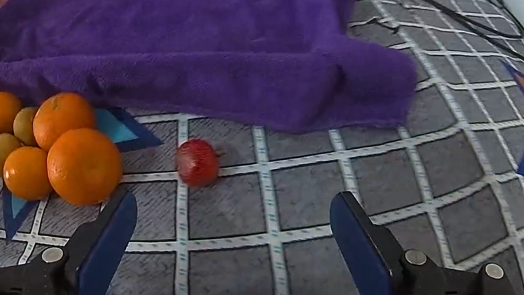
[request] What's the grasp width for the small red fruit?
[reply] 2.2 centimetres
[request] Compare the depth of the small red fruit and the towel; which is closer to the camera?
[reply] The small red fruit
